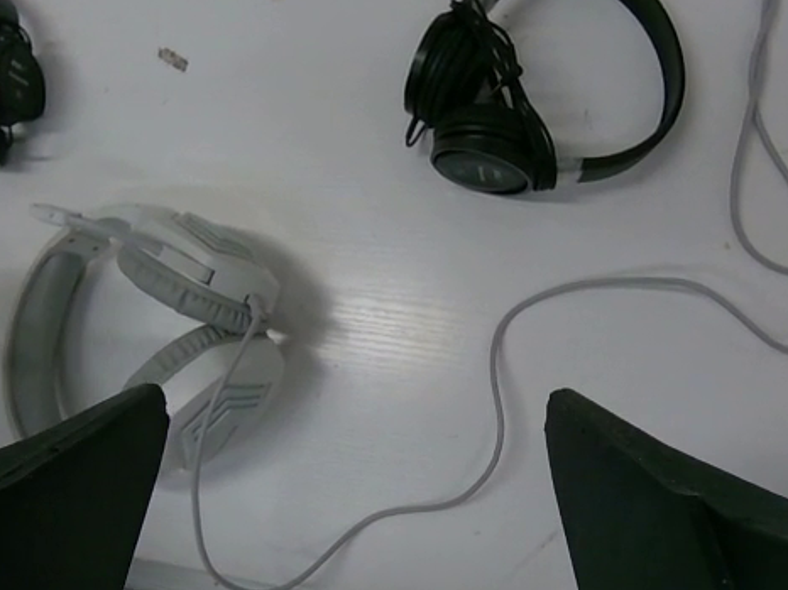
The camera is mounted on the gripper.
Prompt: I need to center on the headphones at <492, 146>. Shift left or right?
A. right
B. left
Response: A

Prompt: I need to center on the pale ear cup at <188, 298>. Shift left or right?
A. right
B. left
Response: B

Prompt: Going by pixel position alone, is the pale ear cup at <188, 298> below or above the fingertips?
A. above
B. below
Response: A

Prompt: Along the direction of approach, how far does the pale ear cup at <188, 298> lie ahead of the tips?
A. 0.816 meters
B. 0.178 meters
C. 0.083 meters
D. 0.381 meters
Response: B

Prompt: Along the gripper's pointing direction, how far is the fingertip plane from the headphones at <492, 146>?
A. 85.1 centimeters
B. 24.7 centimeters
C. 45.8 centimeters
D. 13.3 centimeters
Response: B

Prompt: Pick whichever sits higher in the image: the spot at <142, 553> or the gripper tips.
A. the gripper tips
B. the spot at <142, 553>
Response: A

